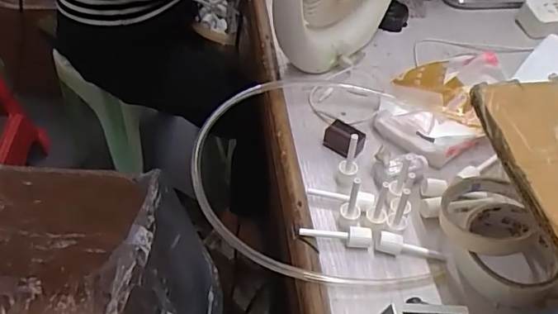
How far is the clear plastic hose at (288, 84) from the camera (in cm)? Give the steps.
Endpoints: (203, 125), (440, 273)
Real span ≈ 28.1 cm
Span in the image = √((440 − 203)² + (273 − 125)²) = 279 px
Focal length ≈ 500 px
Depth = focal length × real span ÷ span in the image = 500 × 28.1 ÷ 279 = 50.4 cm
